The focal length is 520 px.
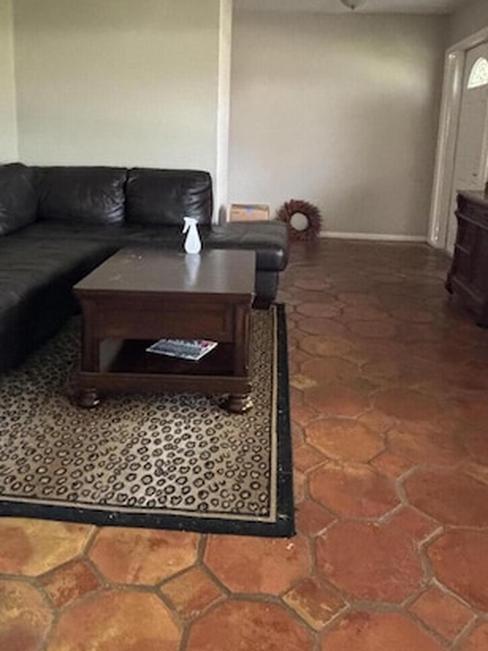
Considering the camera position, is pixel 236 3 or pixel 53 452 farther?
pixel 236 3

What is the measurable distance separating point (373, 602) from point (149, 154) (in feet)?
11.0

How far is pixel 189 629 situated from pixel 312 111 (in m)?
5.00

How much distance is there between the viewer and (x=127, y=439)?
6.54ft

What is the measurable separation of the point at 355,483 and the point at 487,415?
79cm

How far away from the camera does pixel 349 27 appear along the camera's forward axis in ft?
16.2

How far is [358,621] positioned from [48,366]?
171 centimetres

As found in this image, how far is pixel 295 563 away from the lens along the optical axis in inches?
59.9

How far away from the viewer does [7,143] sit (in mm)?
3777

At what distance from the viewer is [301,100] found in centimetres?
522

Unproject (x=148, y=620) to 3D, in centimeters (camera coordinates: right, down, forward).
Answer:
(-23, 66, 136)

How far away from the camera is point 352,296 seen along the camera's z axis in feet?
12.0

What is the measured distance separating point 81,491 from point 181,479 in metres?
0.31

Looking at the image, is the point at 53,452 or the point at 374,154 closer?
the point at 53,452

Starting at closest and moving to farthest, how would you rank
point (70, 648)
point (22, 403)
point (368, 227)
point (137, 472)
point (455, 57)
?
point (70, 648), point (137, 472), point (22, 403), point (455, 57), point (368, 227)

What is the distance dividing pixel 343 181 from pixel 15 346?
416cm

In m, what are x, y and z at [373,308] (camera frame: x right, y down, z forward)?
(0.85, -0.16, 3.46)

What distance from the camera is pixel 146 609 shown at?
138 cm

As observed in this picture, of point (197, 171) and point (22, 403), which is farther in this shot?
point (197, 171)

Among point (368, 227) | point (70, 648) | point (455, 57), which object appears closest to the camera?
point (70, 648)

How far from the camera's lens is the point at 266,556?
1538 mm

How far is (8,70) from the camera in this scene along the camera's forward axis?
3656 millimetres

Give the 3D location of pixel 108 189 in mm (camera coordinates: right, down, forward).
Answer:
(-981, -1018, 3618)
